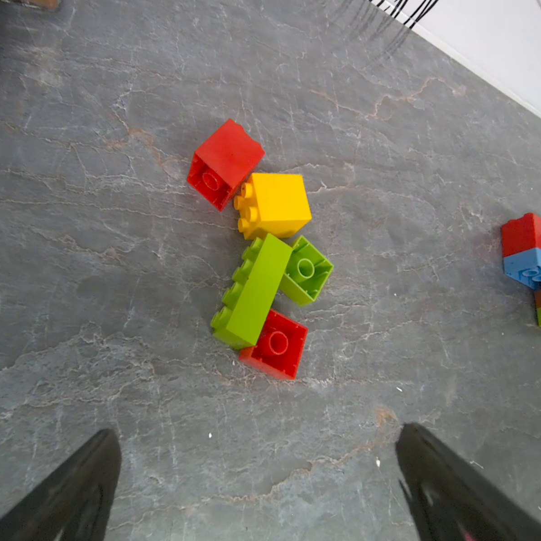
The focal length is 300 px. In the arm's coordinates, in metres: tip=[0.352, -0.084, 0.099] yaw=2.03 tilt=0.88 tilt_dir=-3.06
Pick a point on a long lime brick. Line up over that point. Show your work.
Long lime brick: pixel (254, 291)
Where the gripper would land: (190, 416)
Gap right in the picture ~ 0.027 m
Gap up in the picture ~ 0.065 m
Picture right, in the arm's axes = (cos(yaw), sin(yaw)) = (cos(2.03), sin(2.03)) = (-0.443, 0.896)
Picture up, in the arm's axes = (-sin(yaw), cos(yaw)) = (-0.896, -0.443)
Move = gap right * picture right + gap up * picture up = 0.027 * (-0.443, 0.896) + 0.065 * (-0.896, -0.443) = (-0.070, -0.005) m
Goal = tip + move = (0.352, -0.084) + (-0.070, -0.005) = (0.282, -0.089) m
Length of the move = sqrt((-0.070)**2 + (-0.005)**2) = 0.070 m
Lined up already (within 0.02 m)? 0.070 >= 0.02, so no
